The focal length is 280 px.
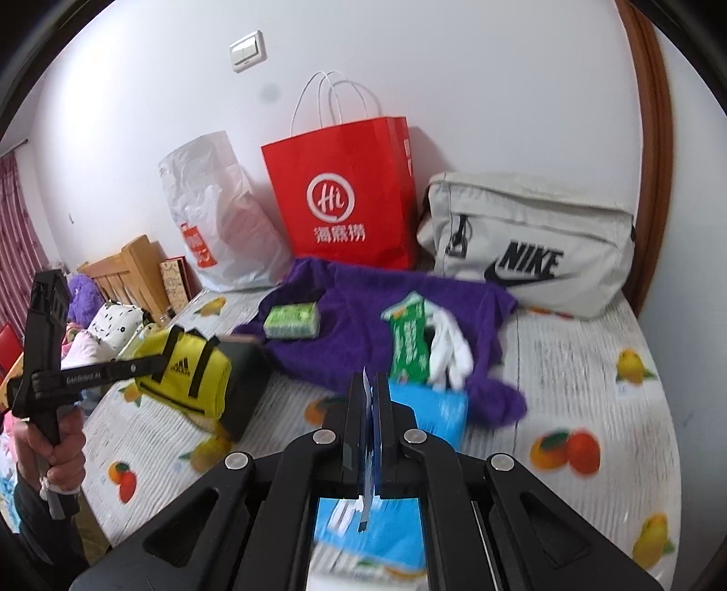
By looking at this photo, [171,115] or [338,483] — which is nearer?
[338,483]

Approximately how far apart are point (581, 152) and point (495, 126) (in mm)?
173

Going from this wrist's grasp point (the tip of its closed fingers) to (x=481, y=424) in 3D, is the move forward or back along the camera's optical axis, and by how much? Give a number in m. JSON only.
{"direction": "forward", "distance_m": 0.118}

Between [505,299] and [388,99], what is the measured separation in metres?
0.395

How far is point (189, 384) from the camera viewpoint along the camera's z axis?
213 millimetres

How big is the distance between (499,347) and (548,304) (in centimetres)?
12.5

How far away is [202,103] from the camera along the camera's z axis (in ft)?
1.514

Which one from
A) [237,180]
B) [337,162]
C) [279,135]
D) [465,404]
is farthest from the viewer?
[279,135]

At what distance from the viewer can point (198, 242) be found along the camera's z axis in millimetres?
452

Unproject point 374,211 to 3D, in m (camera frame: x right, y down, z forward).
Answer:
(0.008, -0.152, 0.421)

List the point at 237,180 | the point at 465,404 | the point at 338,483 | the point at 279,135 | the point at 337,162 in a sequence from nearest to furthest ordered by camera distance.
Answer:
the point at 338,483
the point at 465,404
the point at 337,162
the point at 237,180
the point at 279,135

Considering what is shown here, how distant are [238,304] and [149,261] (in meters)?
0.645

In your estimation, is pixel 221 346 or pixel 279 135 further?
pixel 279 135

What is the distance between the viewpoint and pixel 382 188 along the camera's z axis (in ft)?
1.297

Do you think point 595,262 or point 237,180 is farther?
point 237,180

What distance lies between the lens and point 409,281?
0.427m

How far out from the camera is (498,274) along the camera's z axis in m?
0.360

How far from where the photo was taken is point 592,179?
0.358 m

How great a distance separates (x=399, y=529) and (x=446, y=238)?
1.216 feet

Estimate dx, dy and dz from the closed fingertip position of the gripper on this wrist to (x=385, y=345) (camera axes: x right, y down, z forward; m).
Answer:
(0.019, 0.010, 0.229)

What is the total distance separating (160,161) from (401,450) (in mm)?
575

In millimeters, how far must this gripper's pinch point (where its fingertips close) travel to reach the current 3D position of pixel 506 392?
187

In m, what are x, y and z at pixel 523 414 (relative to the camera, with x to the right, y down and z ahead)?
(0.159, 0.109, 0.242)

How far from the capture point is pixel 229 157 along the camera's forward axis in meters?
0.406

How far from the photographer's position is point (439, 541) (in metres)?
0.040

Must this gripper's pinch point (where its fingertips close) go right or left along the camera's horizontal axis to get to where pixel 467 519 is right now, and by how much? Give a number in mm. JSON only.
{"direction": "right", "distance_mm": 20}

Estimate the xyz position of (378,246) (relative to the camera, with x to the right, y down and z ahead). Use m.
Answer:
(0.015, -0.103, 0.457)
